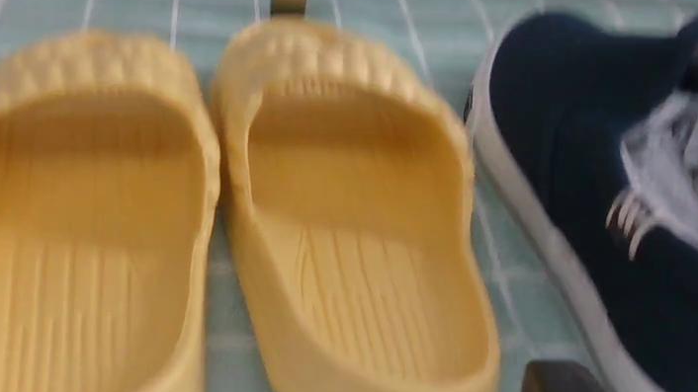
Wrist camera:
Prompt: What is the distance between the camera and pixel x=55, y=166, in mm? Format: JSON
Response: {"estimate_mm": 358}

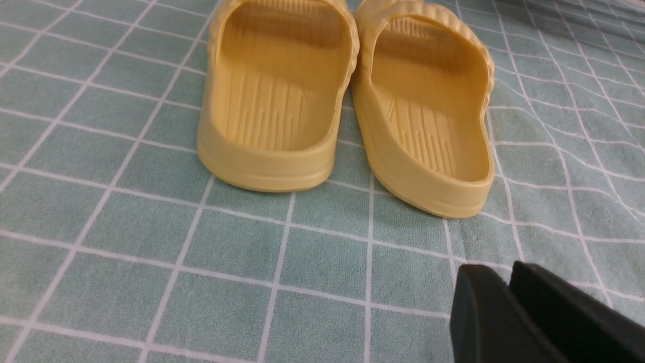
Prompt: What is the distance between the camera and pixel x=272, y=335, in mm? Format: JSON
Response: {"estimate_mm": 200}

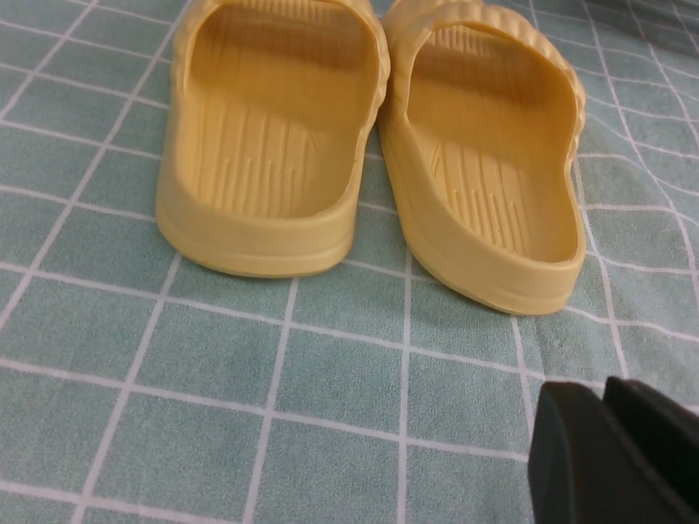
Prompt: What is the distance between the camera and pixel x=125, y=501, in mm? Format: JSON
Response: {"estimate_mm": 186}

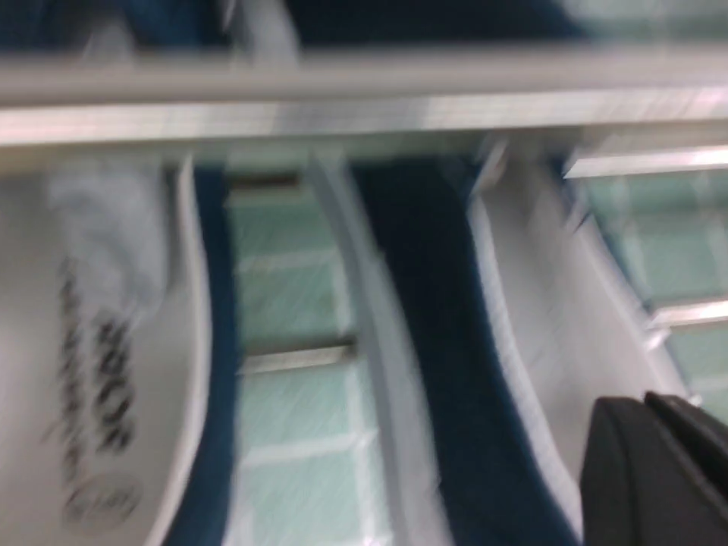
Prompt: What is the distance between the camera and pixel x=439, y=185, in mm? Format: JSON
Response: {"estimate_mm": 192}

